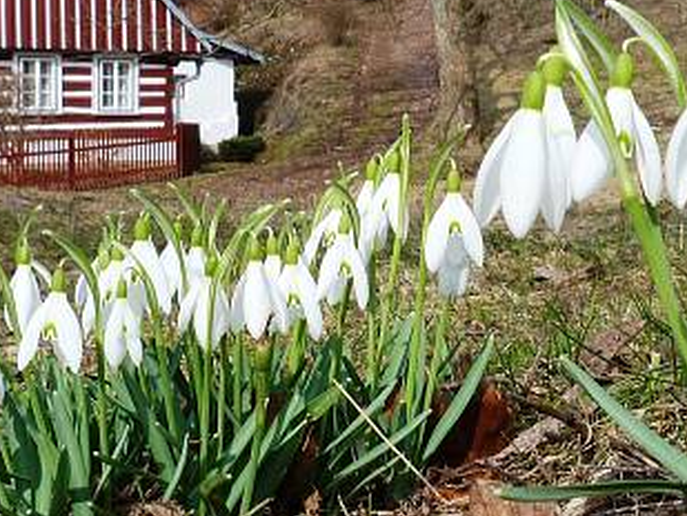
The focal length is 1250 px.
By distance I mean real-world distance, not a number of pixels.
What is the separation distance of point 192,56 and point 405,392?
21950 mm

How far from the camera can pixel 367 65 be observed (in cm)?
2609

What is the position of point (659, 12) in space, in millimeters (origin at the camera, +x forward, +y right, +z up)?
(21079, 5407, 4207)

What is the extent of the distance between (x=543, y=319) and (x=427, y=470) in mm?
1229

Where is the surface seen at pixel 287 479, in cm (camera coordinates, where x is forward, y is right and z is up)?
(204, -9, -35)

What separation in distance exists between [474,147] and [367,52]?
433 inches

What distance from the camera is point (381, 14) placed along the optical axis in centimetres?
2584

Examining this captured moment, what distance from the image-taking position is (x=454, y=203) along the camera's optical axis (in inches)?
68.5

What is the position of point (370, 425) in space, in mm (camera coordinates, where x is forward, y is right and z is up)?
(1962, 41, -256)

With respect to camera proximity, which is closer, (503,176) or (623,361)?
(503,176)

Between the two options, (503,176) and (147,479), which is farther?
(147,479)

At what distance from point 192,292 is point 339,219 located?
0.85 ft

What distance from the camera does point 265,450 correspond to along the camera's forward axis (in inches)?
74.4

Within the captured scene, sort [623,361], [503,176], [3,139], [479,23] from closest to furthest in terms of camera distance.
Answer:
1. [503,176]
2. [623,361]
3. [479,23]
4. [3,139]

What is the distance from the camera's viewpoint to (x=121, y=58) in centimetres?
2402

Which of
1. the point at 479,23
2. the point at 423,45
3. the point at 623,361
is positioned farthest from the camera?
the point at 423,45

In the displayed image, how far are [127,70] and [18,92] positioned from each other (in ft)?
9.34

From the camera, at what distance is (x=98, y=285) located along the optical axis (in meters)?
1.91

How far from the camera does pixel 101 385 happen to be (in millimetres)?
1946

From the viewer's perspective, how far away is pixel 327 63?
88.2 ft

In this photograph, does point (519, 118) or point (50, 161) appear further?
point (50, 161)

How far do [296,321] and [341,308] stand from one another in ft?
0.25

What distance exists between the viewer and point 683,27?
20.1 metres
